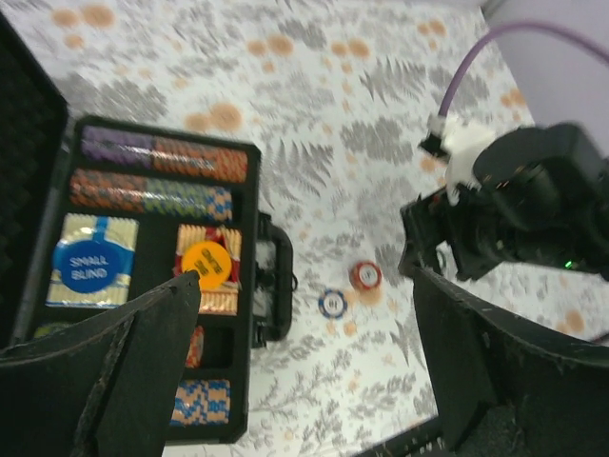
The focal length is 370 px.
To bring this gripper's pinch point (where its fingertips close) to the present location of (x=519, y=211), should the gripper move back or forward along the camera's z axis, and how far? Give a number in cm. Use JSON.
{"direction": "forward", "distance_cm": 11.8}

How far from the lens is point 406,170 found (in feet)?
1.979

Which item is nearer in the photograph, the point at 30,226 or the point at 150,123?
the point at 30,226

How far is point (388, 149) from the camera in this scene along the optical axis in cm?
60.6

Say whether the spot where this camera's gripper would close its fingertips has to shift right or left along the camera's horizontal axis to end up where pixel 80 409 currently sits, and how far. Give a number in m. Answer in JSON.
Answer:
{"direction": "left", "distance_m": 0.042}

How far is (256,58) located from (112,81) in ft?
0.688

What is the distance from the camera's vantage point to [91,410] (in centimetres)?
7.5

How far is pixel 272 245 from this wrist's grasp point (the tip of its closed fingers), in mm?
340

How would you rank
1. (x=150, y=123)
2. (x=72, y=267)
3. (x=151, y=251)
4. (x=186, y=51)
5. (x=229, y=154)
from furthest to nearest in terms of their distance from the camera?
(x=186, y=51) > (x=150, y=123) > (x=229, y=154) > (x=151, y=251) > (x=72, y=267)

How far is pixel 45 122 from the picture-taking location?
0.370m

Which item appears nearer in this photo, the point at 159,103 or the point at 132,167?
the point at 132,167

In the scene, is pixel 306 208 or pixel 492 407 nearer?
pixel 492 407

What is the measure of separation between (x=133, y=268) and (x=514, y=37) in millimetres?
894

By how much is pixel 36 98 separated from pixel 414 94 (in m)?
0.558

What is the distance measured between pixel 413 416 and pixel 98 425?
0.481 m

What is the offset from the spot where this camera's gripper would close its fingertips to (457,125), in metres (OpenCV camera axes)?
(0.136, -0.115, 0.189)

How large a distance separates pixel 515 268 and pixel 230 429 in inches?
19.94

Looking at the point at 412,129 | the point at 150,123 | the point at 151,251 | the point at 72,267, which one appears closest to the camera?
the point at 72,267

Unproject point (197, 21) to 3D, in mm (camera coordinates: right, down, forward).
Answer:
(-171, -316, 561)

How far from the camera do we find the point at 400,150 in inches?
24.09

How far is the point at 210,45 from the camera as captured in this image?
1.821 ft

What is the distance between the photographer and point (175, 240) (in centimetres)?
39.6

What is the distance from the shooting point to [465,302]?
104 mm

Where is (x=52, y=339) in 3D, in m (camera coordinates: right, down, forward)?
(-0.056, 0.024, 0.080)

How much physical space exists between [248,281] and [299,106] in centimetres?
30.1

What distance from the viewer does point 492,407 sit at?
0.085 meters

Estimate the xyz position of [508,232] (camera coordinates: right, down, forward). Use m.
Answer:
(0.167, 0.003, 0.313)
